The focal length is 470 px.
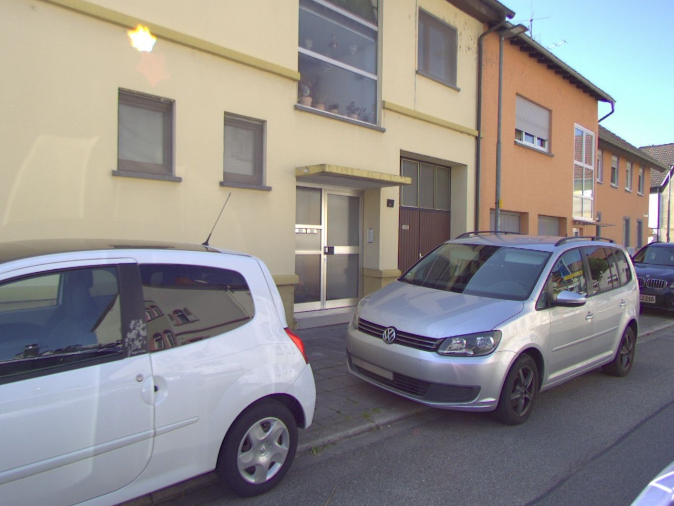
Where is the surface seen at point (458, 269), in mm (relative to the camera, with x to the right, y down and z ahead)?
(1562, 204, 6399)

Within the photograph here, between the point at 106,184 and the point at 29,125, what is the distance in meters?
0.98

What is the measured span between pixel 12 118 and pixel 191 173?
7.08 feet

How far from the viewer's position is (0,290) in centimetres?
199

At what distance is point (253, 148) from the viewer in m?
7.03

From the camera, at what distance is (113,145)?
5.40m

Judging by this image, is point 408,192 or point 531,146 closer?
point 408,192

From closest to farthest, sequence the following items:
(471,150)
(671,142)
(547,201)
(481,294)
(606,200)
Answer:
1. (481,294)
2. (471,150)
3. (547,201)
4. (606,200)
5. (671,142)

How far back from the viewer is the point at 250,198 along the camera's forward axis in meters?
6.92

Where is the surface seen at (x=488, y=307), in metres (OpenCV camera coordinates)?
(1.33, 0.46, 4.37)

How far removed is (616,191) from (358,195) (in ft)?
62.2

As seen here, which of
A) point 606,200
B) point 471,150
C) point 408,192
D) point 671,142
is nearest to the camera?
point 408,192

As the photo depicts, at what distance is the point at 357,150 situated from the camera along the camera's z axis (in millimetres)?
8571

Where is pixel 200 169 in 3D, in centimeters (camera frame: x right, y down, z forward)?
(-186, -109, 627)

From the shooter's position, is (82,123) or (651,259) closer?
(82,123)

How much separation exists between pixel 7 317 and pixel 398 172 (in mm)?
7577

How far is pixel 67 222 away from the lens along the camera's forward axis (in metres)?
5.05

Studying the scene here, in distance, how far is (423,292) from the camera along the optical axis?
15.8ft

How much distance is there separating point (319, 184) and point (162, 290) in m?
5.75

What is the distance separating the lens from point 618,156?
23769 millimetres

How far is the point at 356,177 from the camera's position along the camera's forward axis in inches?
313

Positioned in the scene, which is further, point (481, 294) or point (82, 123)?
point (82, 123)

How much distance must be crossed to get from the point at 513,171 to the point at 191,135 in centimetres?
964
